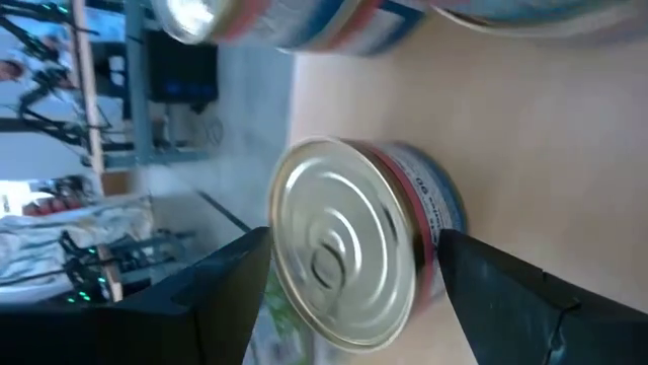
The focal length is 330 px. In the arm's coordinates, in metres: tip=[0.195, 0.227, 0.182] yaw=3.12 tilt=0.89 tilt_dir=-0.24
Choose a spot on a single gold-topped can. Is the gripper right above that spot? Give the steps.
Single gold-topped can: at (344, 243)
Going straight down, the gripper lands at: (372, 237)
Error right in the picture ≈ -0.014 m
Error up in the picture ≈ -0.006 m
Picture right, in the arm's axes = (cos(yaw), sin(yaw)) = (cos(3.12), sin(3.12)) = (-1.000, 0.022)
Picture up, in the arm's axes = (-sin(yaw), cos(yaw)) = (-0.022, -1.000)
Move = error right · picture right + error up · picture up = -0.014 · (-1.000, 0.022) + (-0.006) · (-0.022, -1.000) = (0.014, 0.006) m
Goal = tip + move = (0.195, 0.227) + (0.014, 0.006) = (0.209, 0.233) m
Distance to move = √(0.014² + 0.006²) = 0.015 m
Lined up (within 0.02 m)? 0.015 < 0.02, so yes
